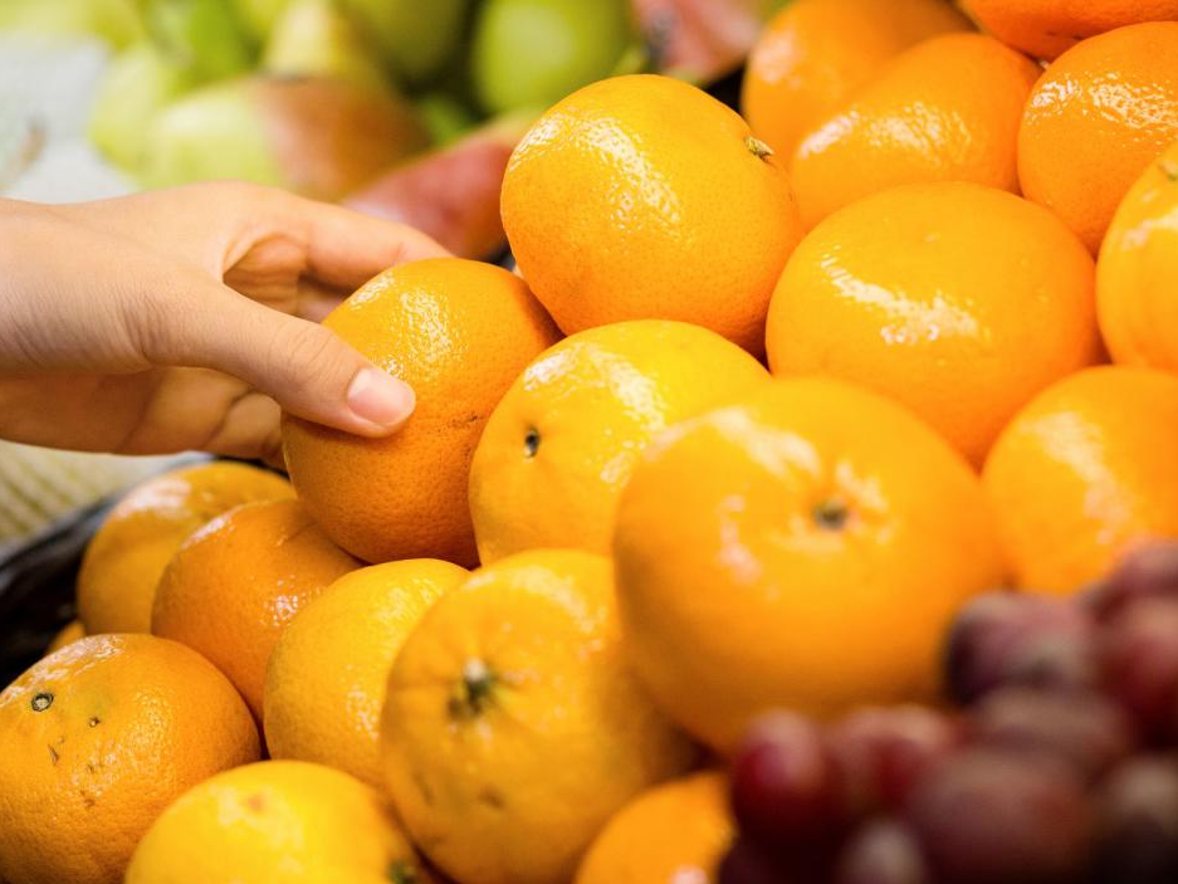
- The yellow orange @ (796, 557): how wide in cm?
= 7.6
